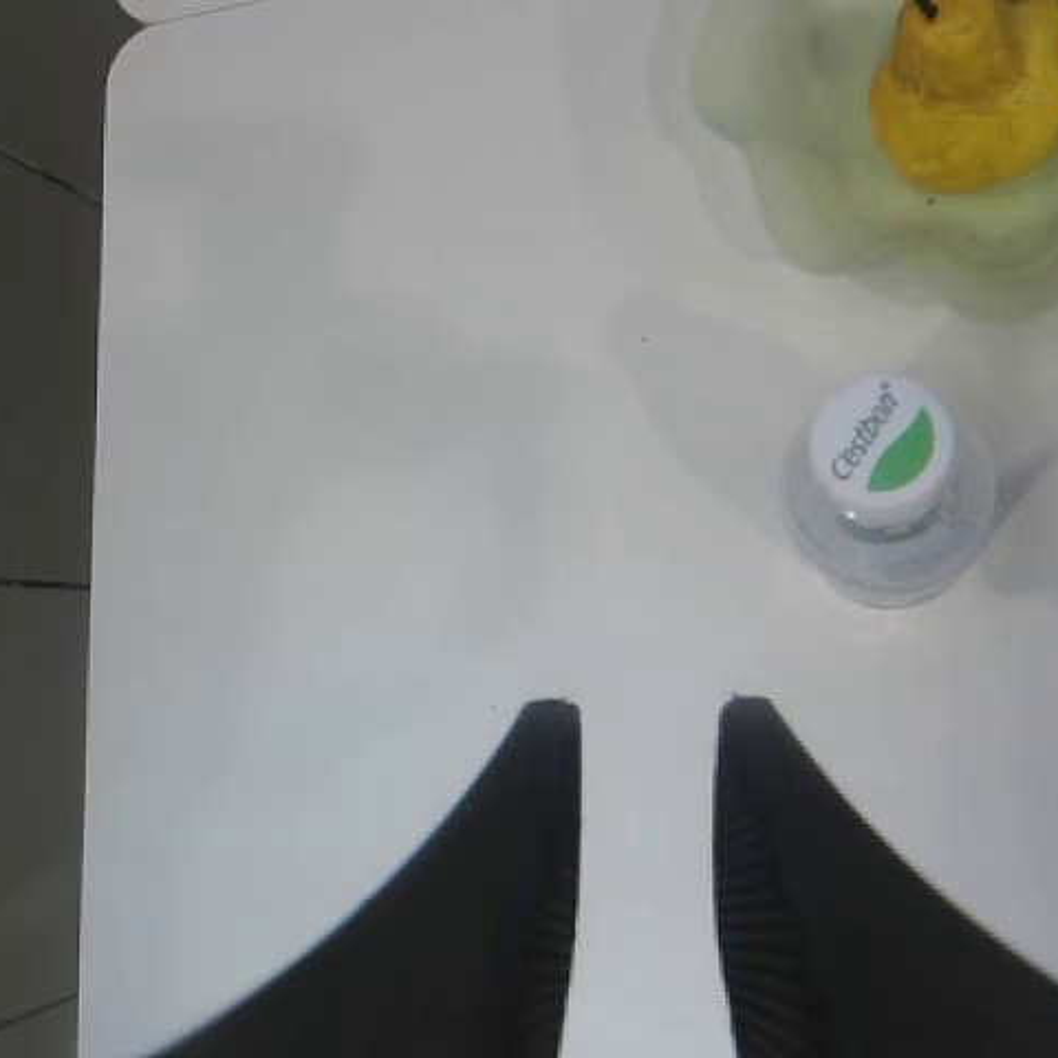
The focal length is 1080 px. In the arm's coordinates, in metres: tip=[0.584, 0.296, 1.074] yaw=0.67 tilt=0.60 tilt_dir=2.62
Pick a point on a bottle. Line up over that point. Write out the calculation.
Bottle: pixel (884, 479)
Going straight down, the gripper lands at: (827, 719)
Offset right in the picture ≈ 0.026 m
Offset up in the picture ≈ 0.056 m
Picture right, in the arm's axes = (cos(yaw), sin(yaw)) = (cos(0.67), sin(0.67)) = (0.784, 0.621)
Picture up, in the arm's axes = (-sin(yaw), cos(yaw)) = (-0.621, 0.784)
Move = offset right × picture right + offset up × picture up = 0.026 × (0.784, 0.621) + 0.056 × (-0.621, 0.784) = (-0.014, 0.060) m
Goal = tip + move = (0.584, 0.296) + (-0.014, 0.060) = (0.570, 0.356) m
Distance to move = √((-0.014)² + 0.060²) = 0.062 m
Already lined up (within 0.02 m)? 0.062 ≥ 0.02, so no
